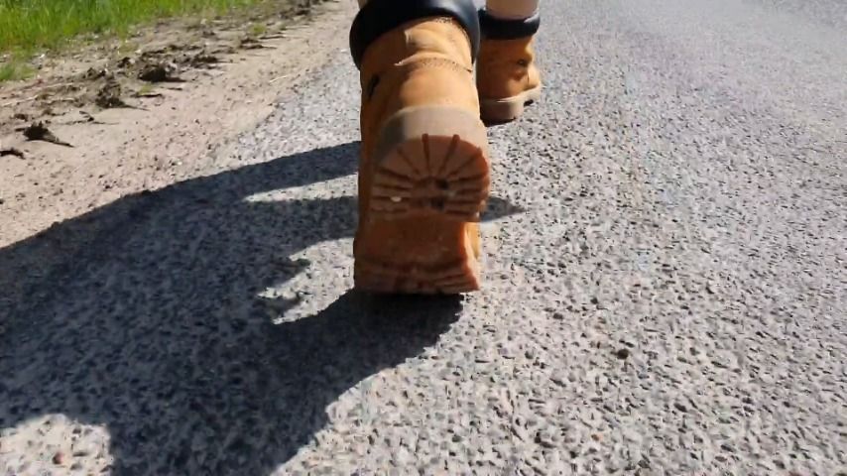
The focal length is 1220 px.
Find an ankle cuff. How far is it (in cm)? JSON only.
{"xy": [508, 26], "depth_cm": 166.8}
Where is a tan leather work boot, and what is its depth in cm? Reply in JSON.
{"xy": [507, 67], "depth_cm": 168.4}
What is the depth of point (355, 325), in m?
1.273
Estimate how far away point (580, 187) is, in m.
1.596
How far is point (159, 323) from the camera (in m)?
1.273
